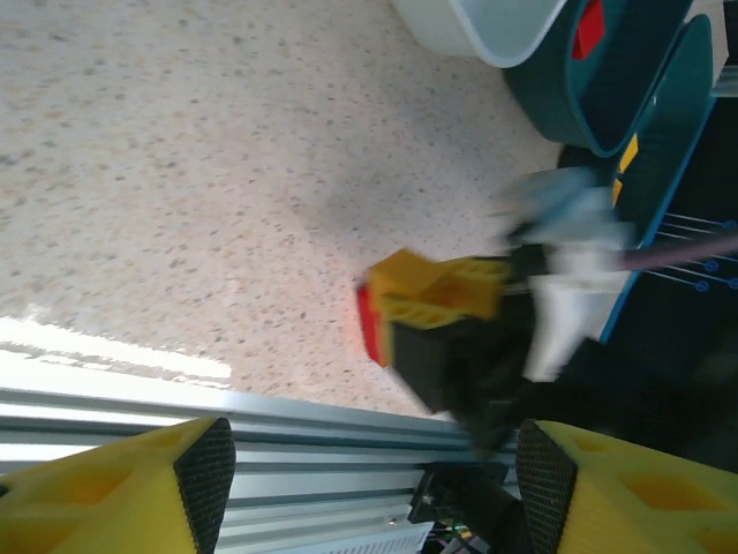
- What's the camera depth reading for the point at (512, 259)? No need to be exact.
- About 181 mm.
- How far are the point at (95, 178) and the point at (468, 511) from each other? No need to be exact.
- About 512 mm.
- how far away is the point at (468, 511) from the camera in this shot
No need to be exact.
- About 523 mm.
